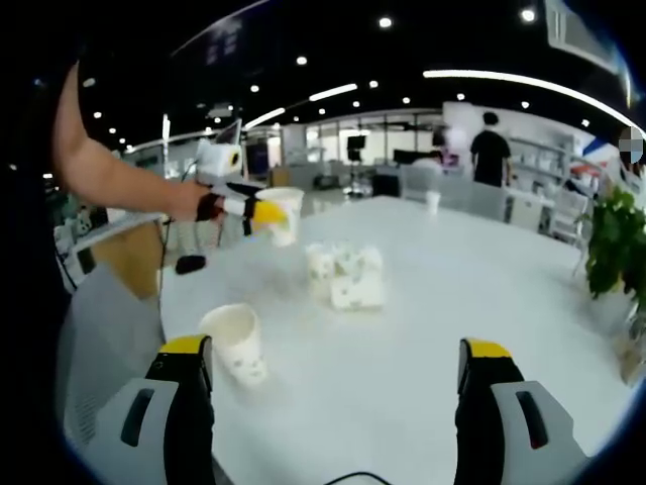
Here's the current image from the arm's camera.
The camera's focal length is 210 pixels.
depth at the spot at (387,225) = 0.760 m.
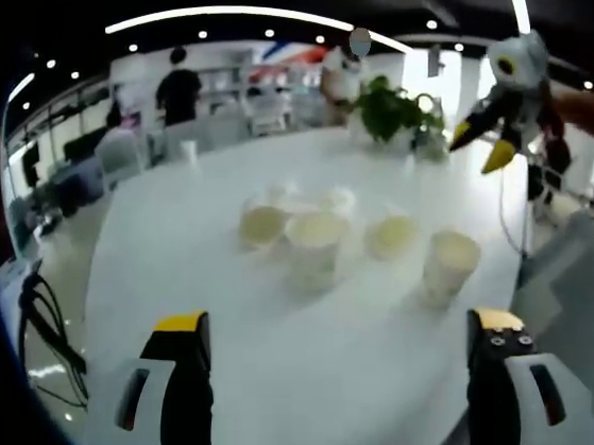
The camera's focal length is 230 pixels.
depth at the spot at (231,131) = 1.082 m.
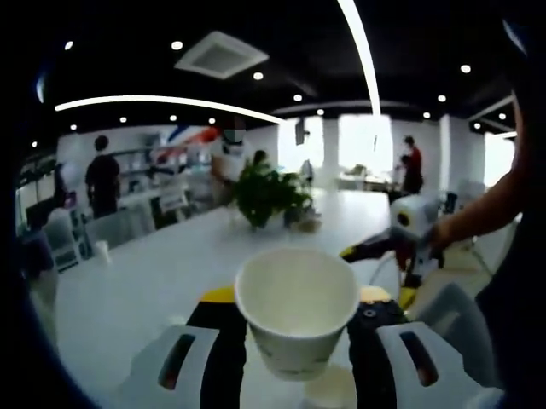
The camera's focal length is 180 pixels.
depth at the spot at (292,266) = 0.118 m.
